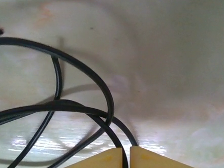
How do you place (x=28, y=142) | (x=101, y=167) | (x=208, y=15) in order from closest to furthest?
(x=101, y=167) → (x=208, y=15) → (x=28, y=142)

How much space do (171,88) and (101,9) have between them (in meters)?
0.060

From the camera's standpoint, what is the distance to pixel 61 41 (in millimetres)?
111

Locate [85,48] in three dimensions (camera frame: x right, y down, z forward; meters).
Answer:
(-0.015, -0.020, 0.111)

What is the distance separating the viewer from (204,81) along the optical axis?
112mm

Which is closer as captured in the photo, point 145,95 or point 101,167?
point 101,167

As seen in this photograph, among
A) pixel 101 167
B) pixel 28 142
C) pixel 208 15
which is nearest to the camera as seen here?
pixel 101 167

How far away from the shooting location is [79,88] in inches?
4.60

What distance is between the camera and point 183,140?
0.398 feet

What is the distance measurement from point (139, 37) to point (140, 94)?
0.108ft

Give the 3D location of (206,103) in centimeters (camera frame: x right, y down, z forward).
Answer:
(5.6, 1.2, 11.5)

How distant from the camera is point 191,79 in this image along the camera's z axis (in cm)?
11.2

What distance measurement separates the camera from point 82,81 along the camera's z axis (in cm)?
11.6

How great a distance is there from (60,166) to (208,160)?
0.095m

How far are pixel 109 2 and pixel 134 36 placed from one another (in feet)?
0.074

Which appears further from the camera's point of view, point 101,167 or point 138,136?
point 138,136

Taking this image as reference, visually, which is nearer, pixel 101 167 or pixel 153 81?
pixel 101 167

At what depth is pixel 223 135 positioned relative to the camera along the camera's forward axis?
0.391ft

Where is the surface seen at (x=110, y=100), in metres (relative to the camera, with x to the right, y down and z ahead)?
(-0.001, 0.009, 0.112)

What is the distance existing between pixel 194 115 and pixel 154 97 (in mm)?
28

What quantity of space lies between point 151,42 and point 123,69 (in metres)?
0.022

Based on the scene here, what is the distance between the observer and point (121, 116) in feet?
0.392

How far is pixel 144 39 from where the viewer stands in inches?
4.27
